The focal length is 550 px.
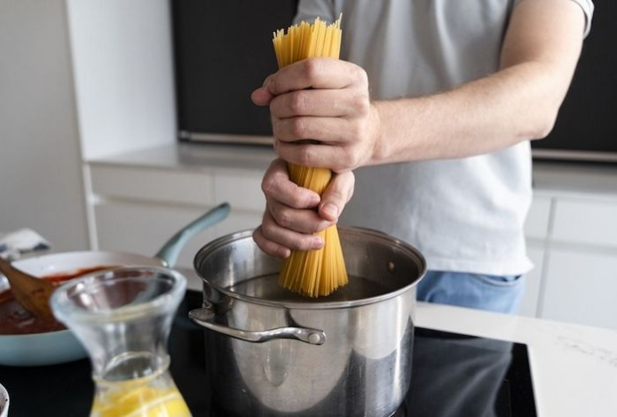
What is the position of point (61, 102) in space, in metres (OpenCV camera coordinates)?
(-0.73, -0.31, 1.63)

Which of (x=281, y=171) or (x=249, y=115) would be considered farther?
(x=249, y=115)

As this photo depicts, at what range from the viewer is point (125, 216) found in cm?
170

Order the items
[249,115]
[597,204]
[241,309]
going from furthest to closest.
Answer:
[249,115] > [597,204] > [241,309]

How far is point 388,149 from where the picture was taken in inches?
21.0

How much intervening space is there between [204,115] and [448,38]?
1300 mm

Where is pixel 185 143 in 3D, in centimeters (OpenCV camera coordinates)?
(-45, -24, 201)

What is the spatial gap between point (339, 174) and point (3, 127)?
5.12 ft

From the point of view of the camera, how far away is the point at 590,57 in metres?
1.51

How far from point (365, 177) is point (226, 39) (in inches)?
46.1

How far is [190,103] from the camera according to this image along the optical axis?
6.44ft

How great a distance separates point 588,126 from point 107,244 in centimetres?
149

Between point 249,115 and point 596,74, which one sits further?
point 249,115

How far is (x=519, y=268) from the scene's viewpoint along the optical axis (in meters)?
0.83

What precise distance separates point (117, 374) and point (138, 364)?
0.01 meters

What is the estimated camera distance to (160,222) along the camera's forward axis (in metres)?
1.68

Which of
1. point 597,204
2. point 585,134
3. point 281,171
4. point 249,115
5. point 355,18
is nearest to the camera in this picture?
point 281,171

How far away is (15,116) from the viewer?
5.57 ft

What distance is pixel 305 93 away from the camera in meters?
0.46

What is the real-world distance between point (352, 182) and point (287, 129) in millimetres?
94

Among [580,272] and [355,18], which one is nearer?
[355,18]

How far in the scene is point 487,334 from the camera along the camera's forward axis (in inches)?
26.0

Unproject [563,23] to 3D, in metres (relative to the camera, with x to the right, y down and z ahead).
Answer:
(0.31, -0.23, 0.67)
